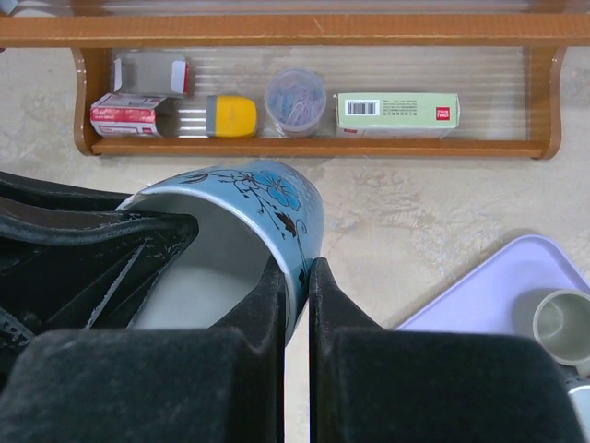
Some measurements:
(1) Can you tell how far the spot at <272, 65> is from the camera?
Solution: 16.0 inches
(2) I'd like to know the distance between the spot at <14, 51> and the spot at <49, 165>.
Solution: 5.8 inches
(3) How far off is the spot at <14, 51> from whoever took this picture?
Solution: 16.6 inches
